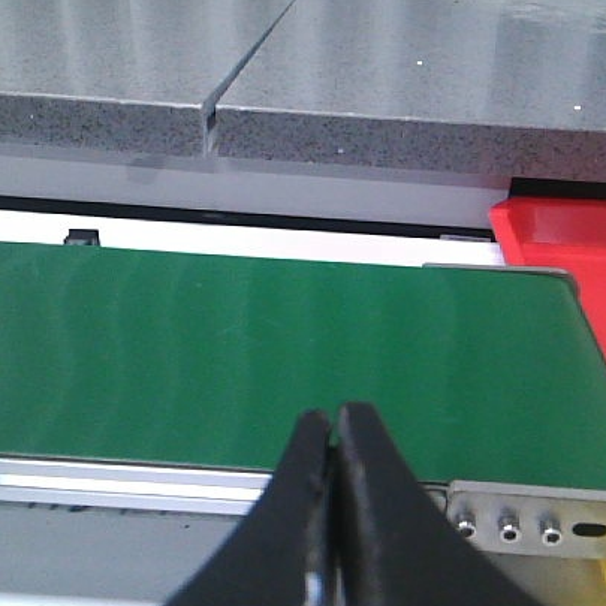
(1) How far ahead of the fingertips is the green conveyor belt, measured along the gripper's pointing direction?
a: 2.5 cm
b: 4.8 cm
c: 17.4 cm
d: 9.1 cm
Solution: c
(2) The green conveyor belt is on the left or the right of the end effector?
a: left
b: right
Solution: a
